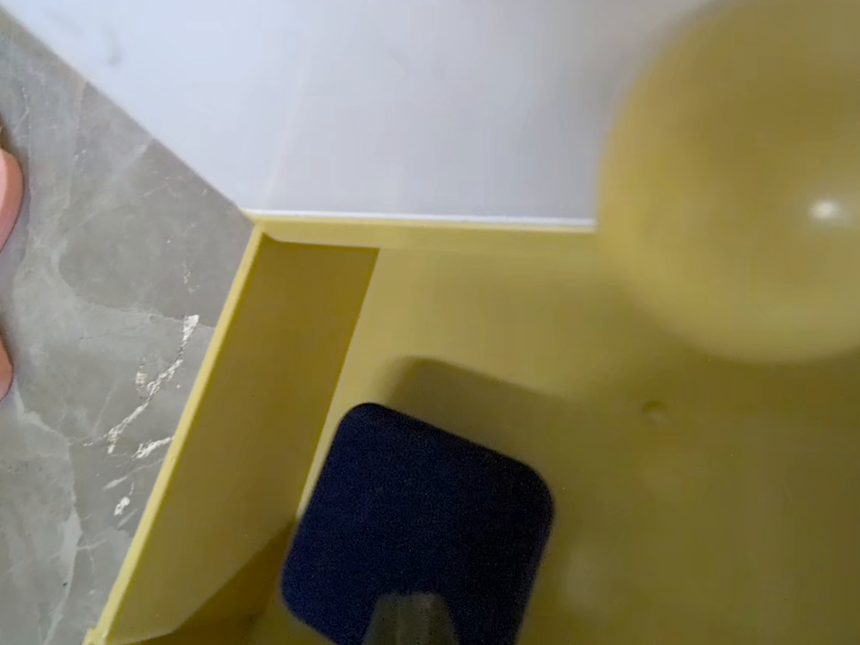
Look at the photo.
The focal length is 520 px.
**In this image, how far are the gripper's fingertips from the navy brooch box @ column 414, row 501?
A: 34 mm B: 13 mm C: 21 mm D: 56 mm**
A

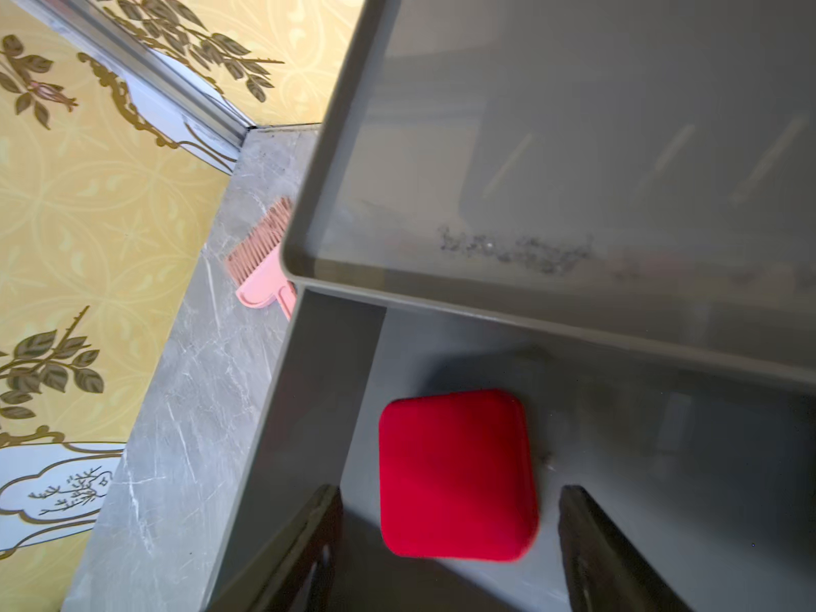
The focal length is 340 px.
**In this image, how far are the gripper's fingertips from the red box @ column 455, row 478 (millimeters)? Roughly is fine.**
19 mm

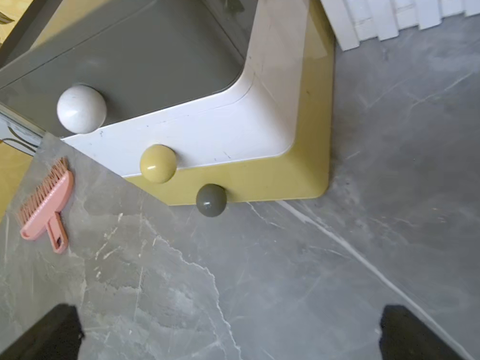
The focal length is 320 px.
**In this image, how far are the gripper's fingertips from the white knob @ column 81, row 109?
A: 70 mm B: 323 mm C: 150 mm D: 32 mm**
C

